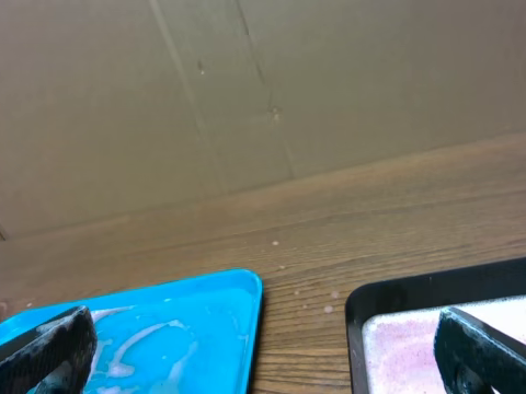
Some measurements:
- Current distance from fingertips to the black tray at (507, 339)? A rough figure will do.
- 2 inches
